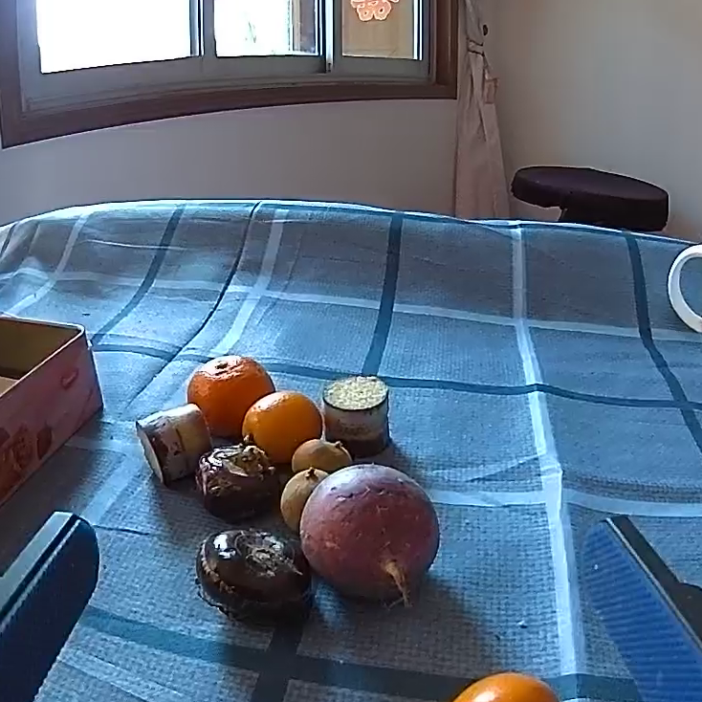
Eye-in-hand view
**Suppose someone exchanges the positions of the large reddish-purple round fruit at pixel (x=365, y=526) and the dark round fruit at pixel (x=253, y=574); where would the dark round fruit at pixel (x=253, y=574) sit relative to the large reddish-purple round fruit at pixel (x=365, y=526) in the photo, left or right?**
Right

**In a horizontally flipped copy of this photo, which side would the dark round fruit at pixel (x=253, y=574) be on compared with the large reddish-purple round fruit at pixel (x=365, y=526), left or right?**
Right

